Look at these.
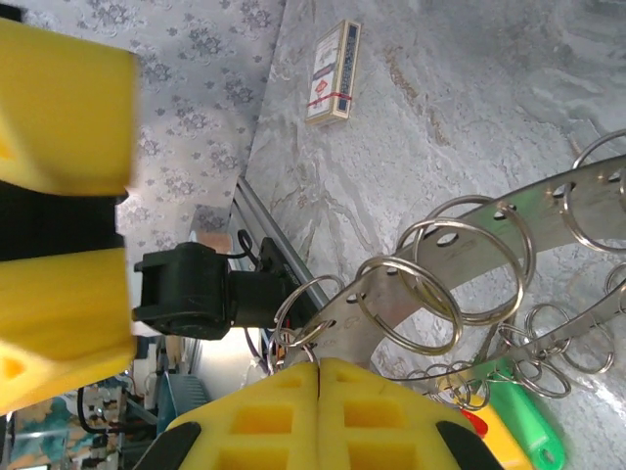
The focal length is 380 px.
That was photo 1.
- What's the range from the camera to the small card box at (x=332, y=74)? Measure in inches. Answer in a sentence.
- The small card box at (x=332, y=74) sits about 14.0 inches away.
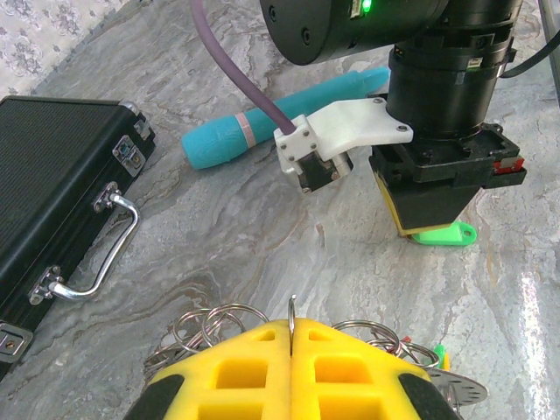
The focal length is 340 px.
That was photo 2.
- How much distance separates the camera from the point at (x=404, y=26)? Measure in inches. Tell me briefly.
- 5.4 inches, roughly.
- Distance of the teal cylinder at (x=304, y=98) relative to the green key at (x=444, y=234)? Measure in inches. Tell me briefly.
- About 7.6 inches apart.
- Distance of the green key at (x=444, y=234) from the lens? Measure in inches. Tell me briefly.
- Approximately 10.4 inches.
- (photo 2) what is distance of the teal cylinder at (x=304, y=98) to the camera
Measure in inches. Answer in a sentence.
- It's 14.0 inches away.
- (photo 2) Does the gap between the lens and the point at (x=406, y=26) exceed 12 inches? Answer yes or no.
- No.
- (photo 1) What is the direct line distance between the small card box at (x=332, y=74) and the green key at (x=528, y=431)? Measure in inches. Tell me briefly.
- Straight line: 12.3 inches.
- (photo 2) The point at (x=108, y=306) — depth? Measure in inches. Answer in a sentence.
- I'd say 11.9 inches.
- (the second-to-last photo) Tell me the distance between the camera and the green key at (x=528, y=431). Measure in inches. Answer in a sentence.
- It's 6.8 inches away.
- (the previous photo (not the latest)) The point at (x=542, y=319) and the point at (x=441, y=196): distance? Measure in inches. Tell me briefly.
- 3.8 inches
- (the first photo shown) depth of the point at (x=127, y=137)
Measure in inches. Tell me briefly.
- About 2.8 inches from the camera.
